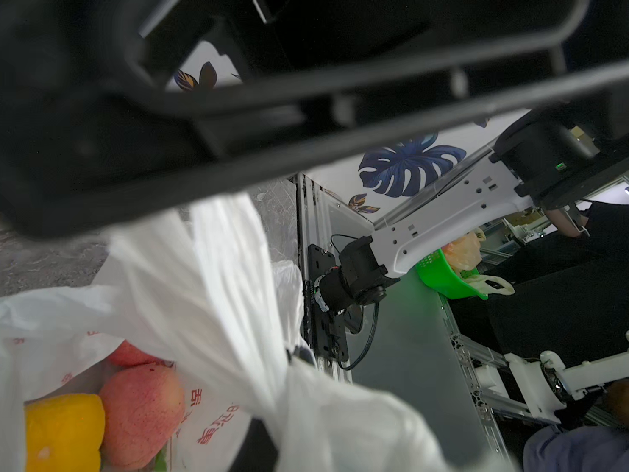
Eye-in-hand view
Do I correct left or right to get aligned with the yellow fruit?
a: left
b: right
a
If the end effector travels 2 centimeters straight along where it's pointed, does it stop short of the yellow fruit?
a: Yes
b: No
a
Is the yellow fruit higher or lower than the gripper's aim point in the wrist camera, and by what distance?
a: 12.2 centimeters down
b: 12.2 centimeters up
a
